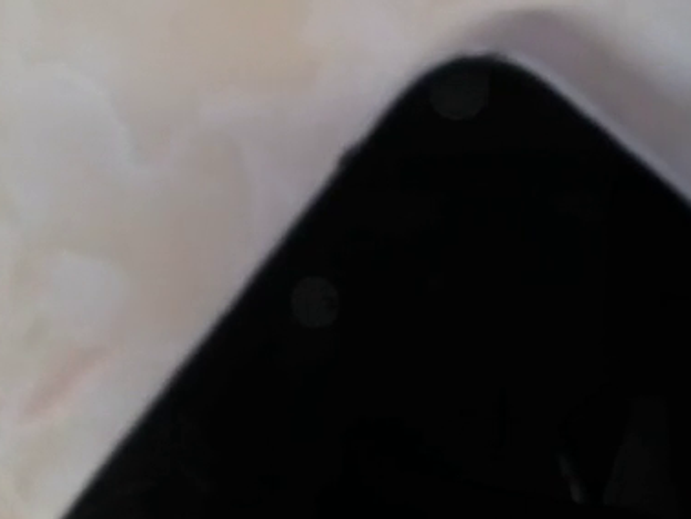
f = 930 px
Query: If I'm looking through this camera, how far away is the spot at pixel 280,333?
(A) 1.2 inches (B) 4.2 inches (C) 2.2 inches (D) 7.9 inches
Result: B
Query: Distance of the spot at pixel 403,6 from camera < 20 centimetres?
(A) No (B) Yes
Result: B
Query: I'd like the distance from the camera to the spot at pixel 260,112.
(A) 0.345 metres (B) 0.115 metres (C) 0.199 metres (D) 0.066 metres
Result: B
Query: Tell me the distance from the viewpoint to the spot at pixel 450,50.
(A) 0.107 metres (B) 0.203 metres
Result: A
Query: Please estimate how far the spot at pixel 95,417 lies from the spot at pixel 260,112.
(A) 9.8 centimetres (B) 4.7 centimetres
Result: B
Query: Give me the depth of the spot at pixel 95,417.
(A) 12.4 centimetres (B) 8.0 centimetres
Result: A
